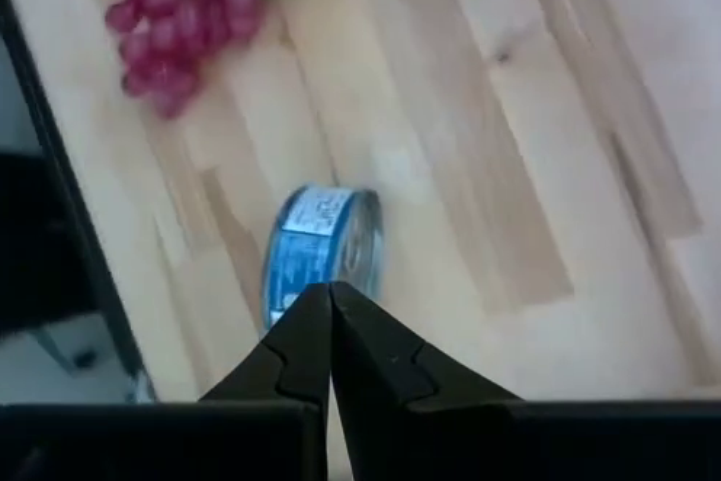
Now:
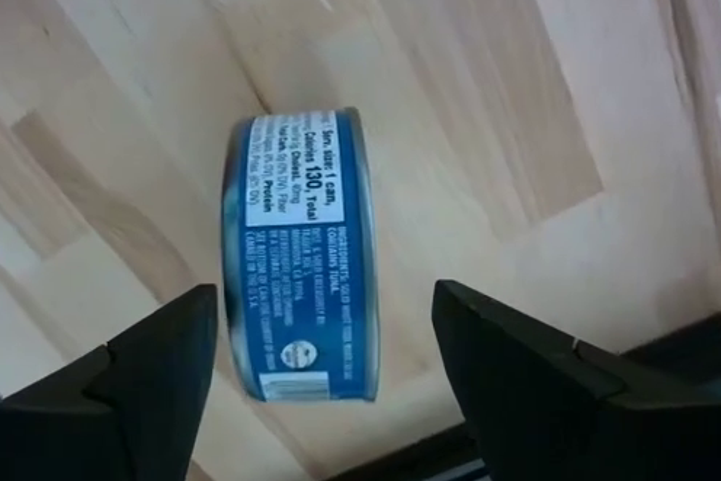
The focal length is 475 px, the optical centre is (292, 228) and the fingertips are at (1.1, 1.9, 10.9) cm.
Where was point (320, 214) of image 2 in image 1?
[320, 230]
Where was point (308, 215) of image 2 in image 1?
[315, 229]
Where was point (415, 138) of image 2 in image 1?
[432, 230]
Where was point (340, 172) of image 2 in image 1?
[339, 214]
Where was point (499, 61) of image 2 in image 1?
[493, 188]
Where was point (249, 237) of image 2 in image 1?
[284, 234]
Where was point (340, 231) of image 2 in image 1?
[327, 240]
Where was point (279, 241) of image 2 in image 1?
[297, 239]
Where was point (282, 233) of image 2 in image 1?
[299, 235]
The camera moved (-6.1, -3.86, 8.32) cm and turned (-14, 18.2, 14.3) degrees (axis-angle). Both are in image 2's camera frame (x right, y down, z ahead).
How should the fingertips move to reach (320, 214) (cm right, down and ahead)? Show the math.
Same point in image 1: (320, 230)
Lens distortion: small
Corrected for the turn = (320, 230) rotated by (14, -18.2, -14.3) degrees = (150, 122)
Disparity in x = 150 − 320 = -170 px
Pixels from centre = 150 − 292 = -142 px
Depth = (focal length × move right − pixels from centre × move ahead) / disparity = (475 × (-6.1) − (-142) × 8.32) / (-170) = (-2897.5 − (-1181.44)) / (-170) = -1716.06 / (-170) = 10.1 cm
Right of the camera = (x − centre x) × depth / focal length = (320 − 292) × 10.1 / 475 = 0.6 cm
Down from the camera = (y − centre y) × depth / focal length = (214 − 228) × 10.1 / 475 = -0.3 cm
From the fingertips = (right, down, depth) − fingertips = (0.6, -0.3, 10.1) − (1.1, 1.9, 10.9) = (-0.5, -2.2, -0.8) cm
Would the fingertips close on that exact spot? no
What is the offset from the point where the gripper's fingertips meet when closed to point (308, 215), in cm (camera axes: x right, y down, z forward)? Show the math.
Same point in image 1: (315, 229)
Lens distortion: small
Corrected for the turn = (315, 229) rotated by (14, -18.2, -14.3) degrees = (144, 122)
Disparity in x = 144 − 308 = -164 px
Pixels from centre = 144 − 292 = -148 px
Depth = (focal length × move right − pixels from centre × move ahead) / disparity = (475 × (-6.1) − (-148) × 8.32) / (-164) = (-2897.5 − (-1231.36)) / (-164) = -1666.14 / (-164) = 10.2 cm
Right of the camera = (x − centre x) × depth / focal length = (308 − 292) × 10.2 / 475 = 0.3 cm
Down from the camera = (y − centre y) × depth / focal length = (215 − 228) × 10.2 / 475 = -0.3 cm
From the fingertips = (right, down, depth) − fingertips = (0.3, -0.3, 10.2) − (1.1, 1.9, 10.9) = (-0.8, -2.2, -0.7) cm
Would the fingertips close on that exact spot? no
